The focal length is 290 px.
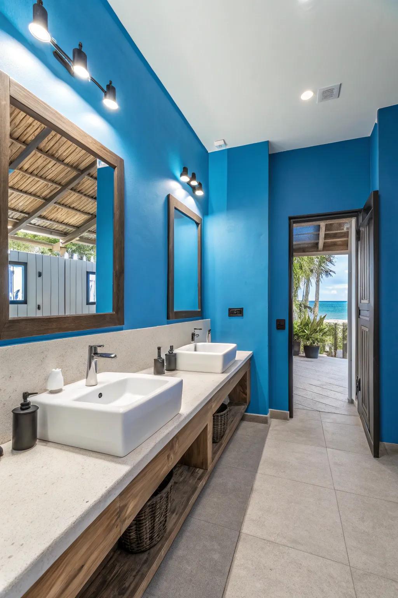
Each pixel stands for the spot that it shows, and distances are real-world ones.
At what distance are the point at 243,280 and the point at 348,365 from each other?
1892 millimetres

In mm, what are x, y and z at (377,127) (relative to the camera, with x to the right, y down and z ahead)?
(1558, -1491, 2566)

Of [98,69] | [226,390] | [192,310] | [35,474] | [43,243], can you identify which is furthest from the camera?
[192,310]

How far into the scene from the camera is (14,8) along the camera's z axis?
1.12 metres

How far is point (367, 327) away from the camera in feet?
8.80

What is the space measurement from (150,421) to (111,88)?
5.32 ft

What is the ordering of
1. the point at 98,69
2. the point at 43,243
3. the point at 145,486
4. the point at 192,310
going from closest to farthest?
the point at 145,486, the point at 43,243, the point at 98,69, the point at 192,310

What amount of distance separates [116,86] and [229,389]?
2083 mm

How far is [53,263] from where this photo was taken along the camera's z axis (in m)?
1.29

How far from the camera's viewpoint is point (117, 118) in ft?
5.72

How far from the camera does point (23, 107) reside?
116 cm

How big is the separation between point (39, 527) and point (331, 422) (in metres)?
3.07

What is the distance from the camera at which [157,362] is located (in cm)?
179

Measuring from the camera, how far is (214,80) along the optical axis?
2.23 m

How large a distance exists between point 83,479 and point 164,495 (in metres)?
0.60

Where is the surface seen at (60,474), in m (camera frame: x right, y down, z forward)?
(-0.40, 0.50, 0.84)

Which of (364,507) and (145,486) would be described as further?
(364,507)

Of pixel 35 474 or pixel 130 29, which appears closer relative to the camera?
pixel 35 474

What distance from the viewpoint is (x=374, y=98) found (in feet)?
7.92

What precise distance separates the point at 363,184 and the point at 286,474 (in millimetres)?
2758

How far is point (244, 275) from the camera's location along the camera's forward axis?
10.2 ft

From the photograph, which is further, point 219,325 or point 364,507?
point 219,325

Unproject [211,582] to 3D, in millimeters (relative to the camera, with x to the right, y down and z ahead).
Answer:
(53, 1217, 1267)
